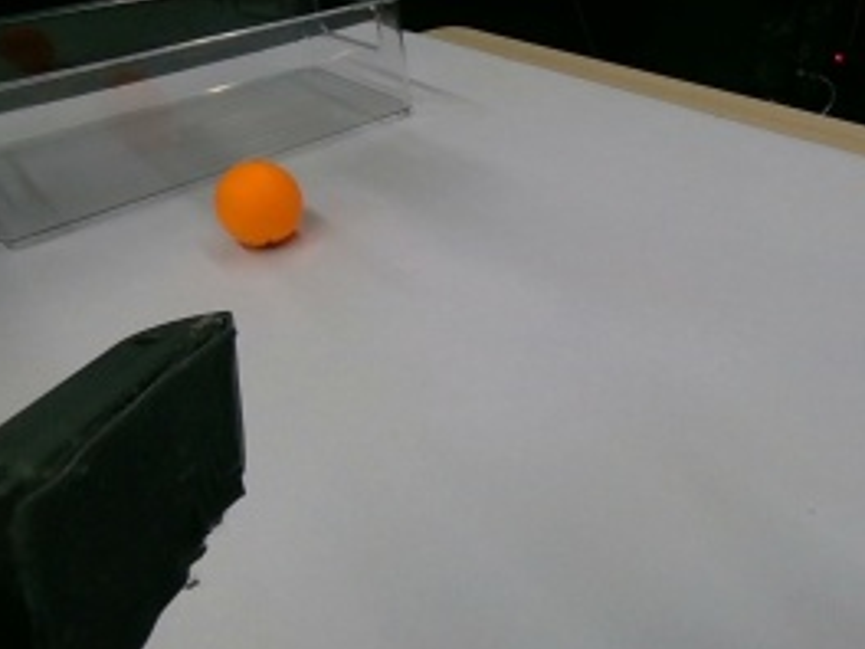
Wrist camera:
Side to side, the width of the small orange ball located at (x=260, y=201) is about 4 cm.
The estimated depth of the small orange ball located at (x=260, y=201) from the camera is 32 cm.
